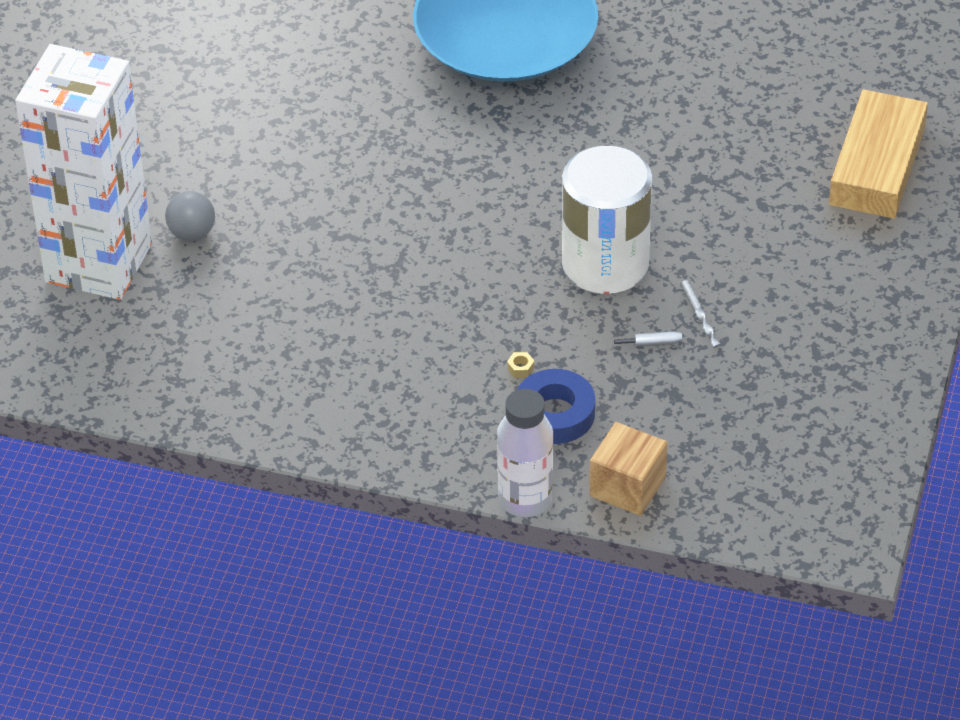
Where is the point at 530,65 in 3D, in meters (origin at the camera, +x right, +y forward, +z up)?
(0.046, 2.920, 0.266)

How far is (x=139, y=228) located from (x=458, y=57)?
1.195ft

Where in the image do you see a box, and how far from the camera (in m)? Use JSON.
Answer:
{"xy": [85, 170], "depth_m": 2.629}

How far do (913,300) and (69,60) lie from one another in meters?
0.731

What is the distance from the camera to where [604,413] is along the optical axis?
264.4 cm

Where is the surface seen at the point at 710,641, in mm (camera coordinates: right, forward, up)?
(246, 3448, -300)

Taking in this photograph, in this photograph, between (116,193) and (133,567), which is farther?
(133,567)

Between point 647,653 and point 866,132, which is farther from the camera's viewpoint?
point 647,653

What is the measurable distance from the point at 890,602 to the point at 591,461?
0.846ft

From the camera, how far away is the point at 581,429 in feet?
8.597

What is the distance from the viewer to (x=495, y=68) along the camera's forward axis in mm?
2918

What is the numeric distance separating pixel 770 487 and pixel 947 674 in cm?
89.7

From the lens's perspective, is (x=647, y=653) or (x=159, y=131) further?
(x=647, y=653)

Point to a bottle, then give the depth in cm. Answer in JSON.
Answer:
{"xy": [525, 455], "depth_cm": 251.5}

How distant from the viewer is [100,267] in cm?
271.3

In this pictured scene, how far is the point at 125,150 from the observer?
2.663 meters

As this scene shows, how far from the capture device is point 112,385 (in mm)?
2672

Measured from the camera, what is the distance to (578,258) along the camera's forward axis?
270.8 cm

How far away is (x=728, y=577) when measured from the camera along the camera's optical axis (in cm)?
254.7
